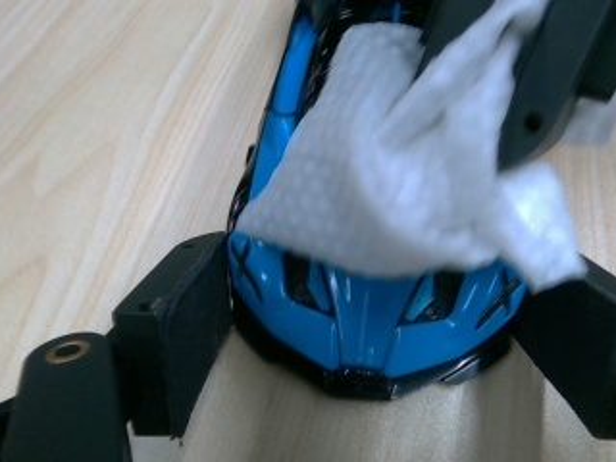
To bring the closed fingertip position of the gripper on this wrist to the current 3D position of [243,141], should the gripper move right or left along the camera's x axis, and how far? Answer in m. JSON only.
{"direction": "left", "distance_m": 0.036}

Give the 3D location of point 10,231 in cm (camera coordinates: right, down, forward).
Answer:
(-8.8, 0.0, 12.9)

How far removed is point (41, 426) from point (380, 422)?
7.0 cm

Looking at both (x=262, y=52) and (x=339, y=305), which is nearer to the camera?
(x=339, y=305)

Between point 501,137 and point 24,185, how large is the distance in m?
0.139

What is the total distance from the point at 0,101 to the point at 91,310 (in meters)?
0.094

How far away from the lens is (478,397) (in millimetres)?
94

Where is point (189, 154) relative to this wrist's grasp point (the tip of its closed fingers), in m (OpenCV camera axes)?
(-0.053, -0.032, 0.022)

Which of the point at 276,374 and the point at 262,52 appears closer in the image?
the point at 276,374

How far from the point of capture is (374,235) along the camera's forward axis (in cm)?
6.9

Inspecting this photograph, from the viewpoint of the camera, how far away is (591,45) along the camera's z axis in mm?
60

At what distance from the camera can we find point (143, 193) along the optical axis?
0.426ft

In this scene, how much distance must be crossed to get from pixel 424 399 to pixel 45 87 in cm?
16.4

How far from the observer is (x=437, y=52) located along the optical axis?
0.236 ft

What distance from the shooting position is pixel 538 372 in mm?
95

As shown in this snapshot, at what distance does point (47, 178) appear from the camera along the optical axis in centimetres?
13.6

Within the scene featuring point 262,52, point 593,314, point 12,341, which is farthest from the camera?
point 262,52

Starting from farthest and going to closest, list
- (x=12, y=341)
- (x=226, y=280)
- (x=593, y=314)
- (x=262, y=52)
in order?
(x=262, y=52)
(x=12, y=341)
(x=226, y=280)
(x=593, y=314)

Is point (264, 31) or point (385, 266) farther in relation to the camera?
point (264, 31)

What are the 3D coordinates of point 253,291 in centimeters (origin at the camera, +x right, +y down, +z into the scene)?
(-1.1, 1.2, 8.3)

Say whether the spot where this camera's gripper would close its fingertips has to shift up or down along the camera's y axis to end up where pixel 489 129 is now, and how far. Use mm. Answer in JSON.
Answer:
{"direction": "up", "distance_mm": 24}

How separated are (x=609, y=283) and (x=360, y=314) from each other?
1.70 inches

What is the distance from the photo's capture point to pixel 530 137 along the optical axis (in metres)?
0.065

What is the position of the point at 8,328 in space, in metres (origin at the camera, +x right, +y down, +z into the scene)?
(-0.079, 0.026, 0.115)

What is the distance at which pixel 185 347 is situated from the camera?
0.231ft

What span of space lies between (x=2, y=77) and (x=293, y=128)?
13.9cm

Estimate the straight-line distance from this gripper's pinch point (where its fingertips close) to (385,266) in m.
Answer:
0.042
